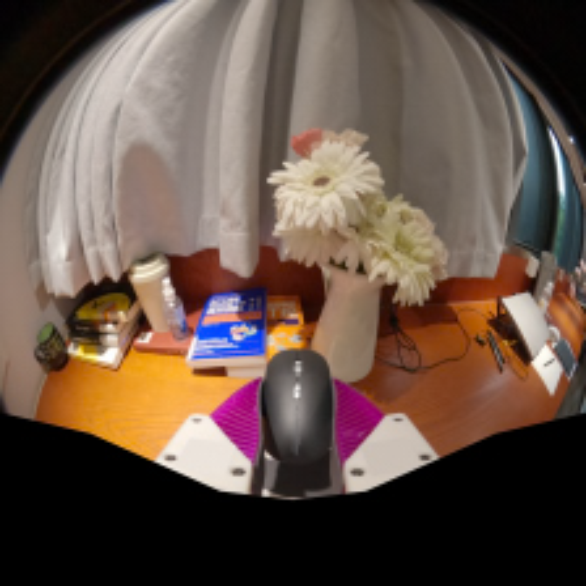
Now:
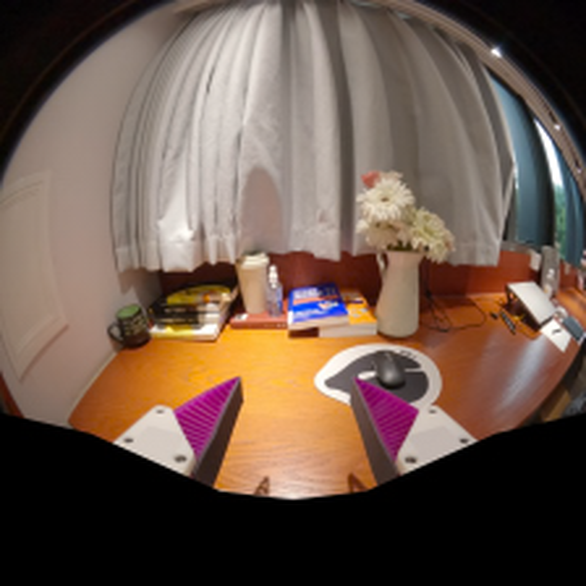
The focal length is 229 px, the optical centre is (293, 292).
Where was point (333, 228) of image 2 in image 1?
[238, 228]
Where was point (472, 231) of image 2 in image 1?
[470, 233]
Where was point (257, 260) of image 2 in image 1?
[149, 270]
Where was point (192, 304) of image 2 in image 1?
[96, 322]
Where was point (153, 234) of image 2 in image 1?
[42, 252]
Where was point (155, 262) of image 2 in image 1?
[50, 284]
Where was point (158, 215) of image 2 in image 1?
[45, 229]
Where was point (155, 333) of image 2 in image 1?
[71, 354]
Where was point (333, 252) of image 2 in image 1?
[240, 264]
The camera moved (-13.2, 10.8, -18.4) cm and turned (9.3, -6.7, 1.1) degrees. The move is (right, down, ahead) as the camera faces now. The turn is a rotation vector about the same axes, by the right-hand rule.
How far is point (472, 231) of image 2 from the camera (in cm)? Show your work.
Same point in image 1: (470, 233)
Lens distortion: too large to triangulate
Estimated depth ≈ 50.2 cm
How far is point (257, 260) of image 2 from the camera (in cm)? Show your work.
Same point in image 1: (149, 270)
Lens distortion: too large to triangulate
Estimated depth ≈ 57.7 cm
